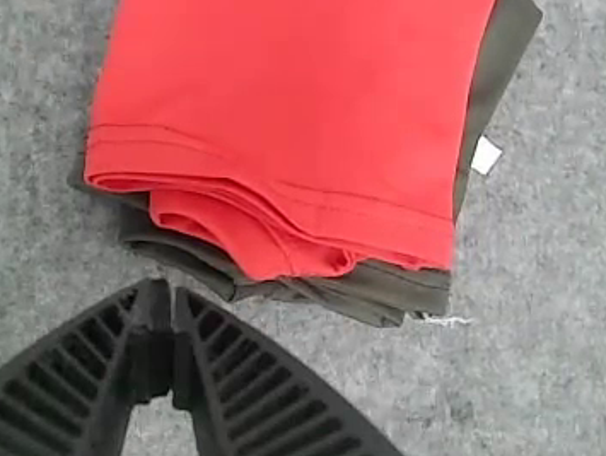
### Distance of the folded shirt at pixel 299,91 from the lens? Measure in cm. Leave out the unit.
28.3

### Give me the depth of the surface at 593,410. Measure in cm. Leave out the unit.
41.4

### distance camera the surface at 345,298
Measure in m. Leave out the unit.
0.318

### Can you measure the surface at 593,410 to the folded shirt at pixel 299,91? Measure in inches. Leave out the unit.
9.5

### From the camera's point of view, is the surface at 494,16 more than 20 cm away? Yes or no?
yes

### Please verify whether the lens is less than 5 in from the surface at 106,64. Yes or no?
no

